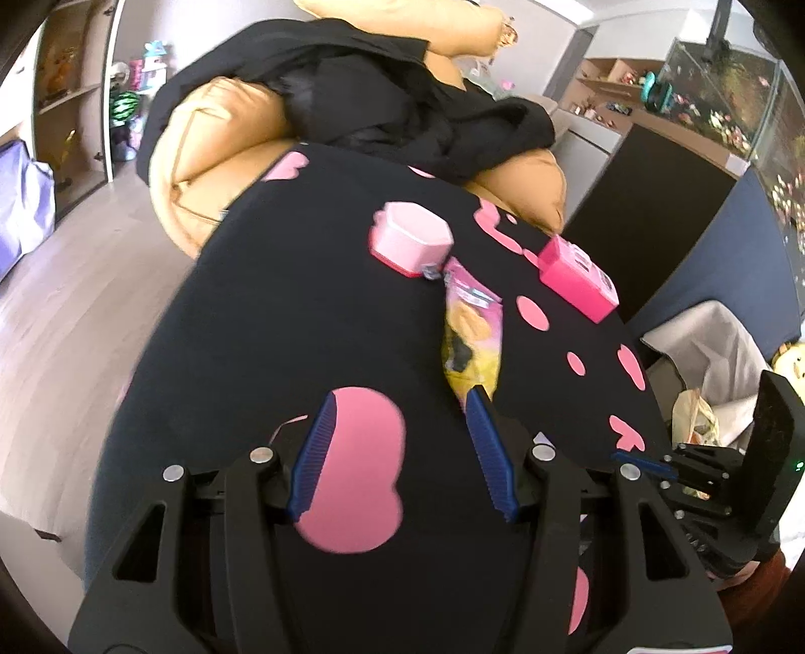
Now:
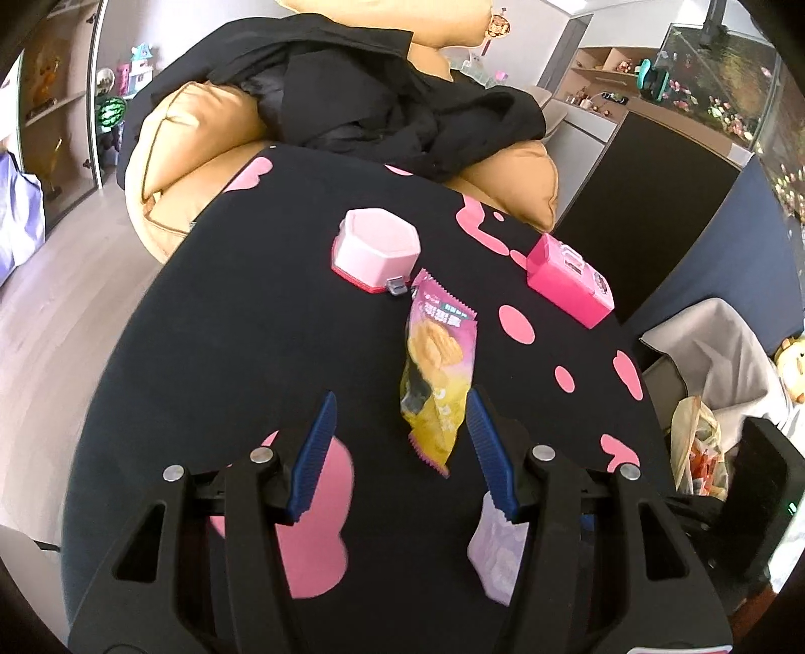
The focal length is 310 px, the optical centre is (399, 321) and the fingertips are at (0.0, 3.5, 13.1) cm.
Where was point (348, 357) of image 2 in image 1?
[394, 329]
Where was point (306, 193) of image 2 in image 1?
[341, 187]
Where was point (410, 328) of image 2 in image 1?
[448, 304]
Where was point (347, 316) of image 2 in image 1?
[390, 294]
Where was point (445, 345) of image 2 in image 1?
[476, 323]
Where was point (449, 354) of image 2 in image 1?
[479, 331]
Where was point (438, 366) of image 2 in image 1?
[471, 341]
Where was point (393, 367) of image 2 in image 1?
[433, 339]
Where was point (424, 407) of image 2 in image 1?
[467, 367]
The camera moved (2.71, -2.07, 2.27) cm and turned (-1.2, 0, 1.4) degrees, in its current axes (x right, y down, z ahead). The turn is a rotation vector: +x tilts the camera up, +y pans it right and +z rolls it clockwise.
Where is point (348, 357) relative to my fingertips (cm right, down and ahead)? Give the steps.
Match in image 1: (394, 329)
Lens distortion: small
Corrected for the turn = (394, 329) rotated by (1.2, 0, -1.4) degrees = (394, 323)
Shift in x = 394 - 348 = 46 px
Pixels from centre = 394 - 399 = -5 px
Depth = (focal length * move right - pixels from centre * move ahead) / shift = (310 * 2.71 - (-5) * 2.27) / 46 = (840.1 - (-11.35)) / 46 = 851.45 / 46 = 18.5 cm
Right of the camera = (x - centre x) * depth / focal length = (348 - 399) * 18.5 / 310 = -3.0 cm
Down from the camera = (y - centre y) * depth / focal length = (357 - 321) * 18.5 / 310 = 2.1 cm
Offset = (right, down, depth) - fingertips = (-3.0, 2.1, 18.5) - (0.0, 3.5, 13.1) = (-3.0, -1.4, 5.4) cm
Would the fingertips close on that exact spot? no
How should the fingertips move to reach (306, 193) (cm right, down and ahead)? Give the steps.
Match in image 1: (341, 187)
Lens distortion: too large to triangulate
Depth by eye ~ 27.8 cm
Right of the camera ~ -9.2 cm
Down from the camera ~ -12.6 cm
Offset = (right, down, depth) - fingertips = (-9.2, -12.6, 27.8) - (0.0, 3.5, 13.1) = (-9.2, -16.1, 14.7) cm
Would the fingertips close on that exact spot? no
